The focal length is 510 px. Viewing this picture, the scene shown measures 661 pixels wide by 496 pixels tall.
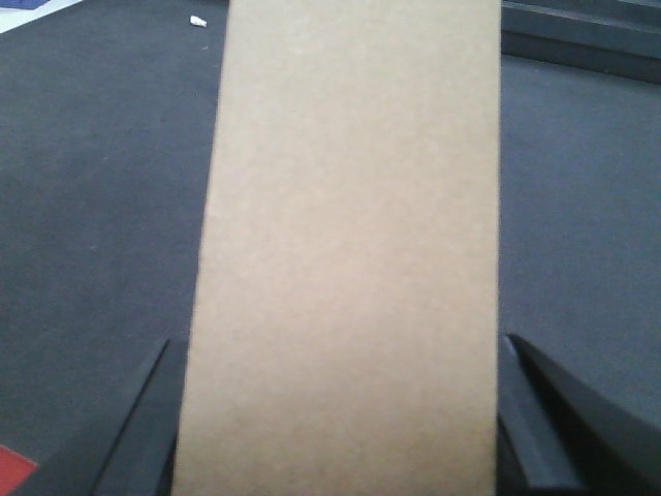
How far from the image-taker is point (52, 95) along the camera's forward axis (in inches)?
30.59

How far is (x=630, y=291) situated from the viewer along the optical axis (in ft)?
1.66

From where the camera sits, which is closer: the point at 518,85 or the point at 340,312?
the point at 340,312

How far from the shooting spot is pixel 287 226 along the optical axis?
0.273ft

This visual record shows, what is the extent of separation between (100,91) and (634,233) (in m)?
0.76

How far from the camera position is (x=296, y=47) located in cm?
9.0

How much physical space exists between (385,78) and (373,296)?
0.124 ft

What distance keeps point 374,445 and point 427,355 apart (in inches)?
0.61

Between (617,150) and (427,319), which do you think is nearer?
(427,319)

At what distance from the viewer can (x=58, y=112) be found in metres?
0.74

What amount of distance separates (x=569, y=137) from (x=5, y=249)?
2.322 feet

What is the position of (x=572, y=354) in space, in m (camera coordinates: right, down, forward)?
(0.208, 0.107, 0.446)

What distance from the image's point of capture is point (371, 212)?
0.08 meters

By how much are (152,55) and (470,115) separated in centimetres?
92.3

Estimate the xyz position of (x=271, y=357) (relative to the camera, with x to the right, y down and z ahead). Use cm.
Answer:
(-0.9, 2.0, 8.0)

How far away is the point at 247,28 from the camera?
91mm

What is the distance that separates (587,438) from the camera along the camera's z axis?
72 millimetres

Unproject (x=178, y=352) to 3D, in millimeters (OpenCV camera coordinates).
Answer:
(-29, 23, 97)

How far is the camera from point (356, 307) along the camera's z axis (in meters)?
0.08

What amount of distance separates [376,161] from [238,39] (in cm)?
3.3

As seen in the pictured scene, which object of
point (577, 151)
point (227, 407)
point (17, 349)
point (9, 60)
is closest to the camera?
point (227, 407)

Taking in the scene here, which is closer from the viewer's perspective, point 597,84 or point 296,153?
point 296,153

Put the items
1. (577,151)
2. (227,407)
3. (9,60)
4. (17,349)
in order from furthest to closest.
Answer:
(9,60) > (577,151) > (17,349) > (227,407)
